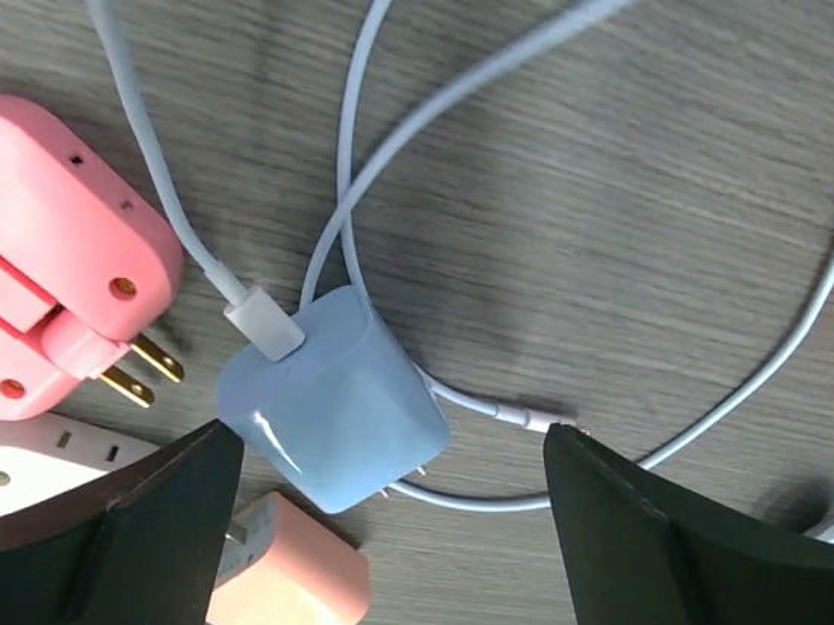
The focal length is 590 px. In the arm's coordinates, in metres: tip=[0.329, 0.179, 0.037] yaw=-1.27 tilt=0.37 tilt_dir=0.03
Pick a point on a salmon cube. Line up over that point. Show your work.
Salmon cube: pixel (290, 581)
Going straight down, the gripper lands at: (390, 433)
Error right in the picture ~ -0.030 m
Error up in the picture ~ -0.052 m
Picture right, in the arm's axes = (cos(yaw), sin(yaw)) = (cos(-1.27), sin(-1.27)) = (0.296, -0.955)
Picture up, in the arm's axes = (-sin(yaw), cos(yaw)) = (0.955, 0.296)
Move = error right * picture right + error up * picture up = -0.030 * (0.296, -0.955) + (-0.052) * (0.955, 0.296) = (-0.059, 0.013) m
Goal = tip + move = (0.329, 0.179) + (-0.059, 0.013) = (0.270, 0.192) m
Length of the move = sqrt((-0.059)**2 + 0.013**2) = 0.060 m
Lined up before moving (within 0.02 m)? 0.060 >= 0.02, so no
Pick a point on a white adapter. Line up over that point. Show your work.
White adapter: pixel (6, 453)
Going straight down, the gripper lands at: (390, 433)
Error right in the picture ~ -0.098 m
Error up in the picture ~ -0.006 m
Picture right, in the arm's axes = (cos(yaw), sin(yaw)) = (cos(-1.27), sin(-1.27)) = (0.296, -0.955)
Picture up, in the arm's axes = (-sin(yaw), cos(yaw)) = (0.955, 0.296)
Move = error right * picture right + error up * picture up = -0.098 * (0.296, -0.955) + (-0.006) * (0.955, 0.296) = (-0.035, 0.092) m
Goal = tip + move = (0.329, 0.179) + (-0.035, 0.092) = (0.294, 0.271) m
Length of the move = sqrt((-0.035)**2 + 0.092**2) = 0.098 m
Lined up before moving (within 0.02 m)? 0.098 >= 0.02, so no
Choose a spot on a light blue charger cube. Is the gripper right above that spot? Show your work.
Light blue charger cube: pixel (334, 400)
Going straight down, the gripper lands at: (390, 433)
Error right in the picture ~ -0.014 m
Error up in the picture ~ 0.016 m
Picture right, in the arm's axes = (cos(yaw), sin(yaw)) = (cos(-1.27), sin(-1.27)) = (0.296, -0.955)
Picture up, in the arm's axes = (-sin(yaw), cos(yaw)) = (0.955, 0.296)
Move = error right * picture right + error up * picture up = -0.014 * (0.296, -0.955) + 0.016 * (0.955, 0.296) = (0.011, 0.018) m
Goal = tip + move = (0.329, 0.179) + (0.011, 0.018) = (0.340, 0.197) m
Length of the move = sqrt(0.011**2 + 0.018**2) = 0.021 m
Lined up (within 0.02 m)? 0.021 >= 0.02, so no
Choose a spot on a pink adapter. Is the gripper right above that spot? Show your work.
Pink adapter: pixel (37, 257)
Going straight down, the gripper lands at: (390, 433)
Error right in the picture ~ -0.075 m
Error up in the picture ~ 0.046 m
Picture right, in the arm's axes = (cos(yaw), sin(yaw)) = (cos(-1.27), sin(-1.27)) = (0.296, -0.955)
Picture up, in the arm's axes = (-sin(yaw), cos(yaw)) = (0.955, 0.296)
Move = error right * picture right + error up * picture up = -0.075 * (0.296, -0.955) + 0.046 * (0.955, 0.296) = (0.022, 0.085) m
Goal = tip + move = (0.329, 0.179) + (0.022, 0.085) = (0.351, 0.264) m
Length of the move = sqrt(0.022**2 + 0.085**2) = 0.088 m
Lined up (within 0.02 m)? 0.088 >= 0.02, so no
